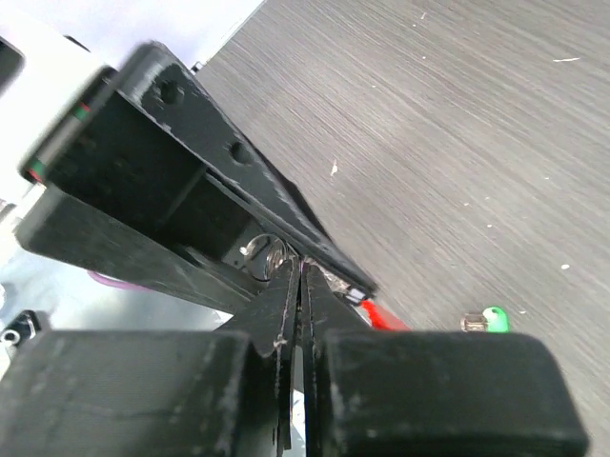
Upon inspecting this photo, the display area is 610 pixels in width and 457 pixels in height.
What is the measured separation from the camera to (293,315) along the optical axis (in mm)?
95

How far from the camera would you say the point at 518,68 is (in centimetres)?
43.6

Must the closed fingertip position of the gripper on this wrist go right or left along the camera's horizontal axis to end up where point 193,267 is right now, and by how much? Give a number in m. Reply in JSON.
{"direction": "left", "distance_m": 0.040}

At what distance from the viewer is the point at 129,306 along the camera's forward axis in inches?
21.38

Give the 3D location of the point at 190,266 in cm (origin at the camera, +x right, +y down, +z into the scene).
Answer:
(-4.5, 1.5, 14.3)

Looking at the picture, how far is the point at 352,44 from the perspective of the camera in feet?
1.736

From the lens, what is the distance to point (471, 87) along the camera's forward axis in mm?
450

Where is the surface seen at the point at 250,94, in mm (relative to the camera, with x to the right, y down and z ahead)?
(-86, -205, 572)

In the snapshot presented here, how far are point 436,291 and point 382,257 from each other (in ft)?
0.228

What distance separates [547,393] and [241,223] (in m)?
0.173

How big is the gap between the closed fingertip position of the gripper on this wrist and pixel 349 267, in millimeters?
21

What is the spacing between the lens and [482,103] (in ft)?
1.444

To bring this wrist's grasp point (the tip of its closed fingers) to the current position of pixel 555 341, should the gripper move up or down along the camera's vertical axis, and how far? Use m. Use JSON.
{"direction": "down", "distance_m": 0.091}

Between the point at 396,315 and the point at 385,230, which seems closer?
the point at 396,315

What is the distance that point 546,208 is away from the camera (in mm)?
387

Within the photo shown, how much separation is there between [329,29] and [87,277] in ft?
1.757

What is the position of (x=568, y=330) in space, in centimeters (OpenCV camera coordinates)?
(25.1, 9.8, 35.3)

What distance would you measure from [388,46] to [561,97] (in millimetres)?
223

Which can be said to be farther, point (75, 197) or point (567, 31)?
point (567, 31)

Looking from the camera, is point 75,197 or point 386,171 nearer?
point 75,197

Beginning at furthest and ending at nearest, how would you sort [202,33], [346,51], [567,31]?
[202,33] > [346,51] > [567,31]

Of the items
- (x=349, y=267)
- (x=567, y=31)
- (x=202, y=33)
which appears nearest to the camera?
(x=349, y=267)

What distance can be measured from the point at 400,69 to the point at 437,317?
319 mm

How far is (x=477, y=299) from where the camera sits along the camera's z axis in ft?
1.270

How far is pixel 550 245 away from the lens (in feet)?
1.237

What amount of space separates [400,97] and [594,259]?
0.282m

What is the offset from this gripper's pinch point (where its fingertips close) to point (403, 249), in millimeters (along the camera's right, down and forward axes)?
(114, 7, 279)
